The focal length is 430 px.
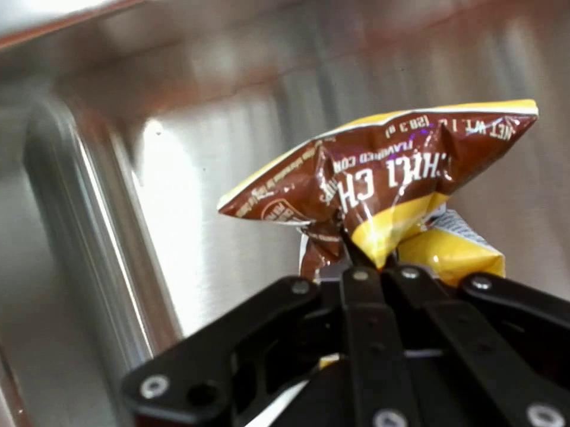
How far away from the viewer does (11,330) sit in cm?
23.5

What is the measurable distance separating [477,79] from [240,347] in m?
0.253

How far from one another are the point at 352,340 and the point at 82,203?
25.3cm

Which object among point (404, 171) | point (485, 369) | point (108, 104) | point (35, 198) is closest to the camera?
point (485, 369)

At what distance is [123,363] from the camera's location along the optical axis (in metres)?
0.309

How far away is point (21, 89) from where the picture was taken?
0.798 feet

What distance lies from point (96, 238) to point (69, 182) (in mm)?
41

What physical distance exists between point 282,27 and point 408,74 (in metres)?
0.087

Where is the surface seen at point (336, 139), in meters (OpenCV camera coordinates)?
(0.018, -0.026, 0.150)

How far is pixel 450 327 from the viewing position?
0.094 m

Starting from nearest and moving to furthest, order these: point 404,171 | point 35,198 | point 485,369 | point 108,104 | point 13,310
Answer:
point 485,369 → point 404,171 → point 13,310 → point 35,198 → point 108,104

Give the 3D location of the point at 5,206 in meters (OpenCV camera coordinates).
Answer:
(-0.159, -0.004, 0.245)

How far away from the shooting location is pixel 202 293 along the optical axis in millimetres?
326

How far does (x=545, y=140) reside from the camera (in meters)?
0.281

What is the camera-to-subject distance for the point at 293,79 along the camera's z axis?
29.0 centimetres

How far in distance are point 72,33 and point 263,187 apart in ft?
0.403

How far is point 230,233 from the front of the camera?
0.317 m

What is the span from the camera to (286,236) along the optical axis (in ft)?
1.030

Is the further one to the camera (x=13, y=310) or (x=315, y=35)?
(x=315, y=35)

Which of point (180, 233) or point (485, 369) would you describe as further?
point (180, 233)

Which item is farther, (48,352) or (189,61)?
(189,61)

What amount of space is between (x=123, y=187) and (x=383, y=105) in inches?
7.38

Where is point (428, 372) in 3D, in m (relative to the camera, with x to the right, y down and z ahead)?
(0.030, 0.033, 0.091)
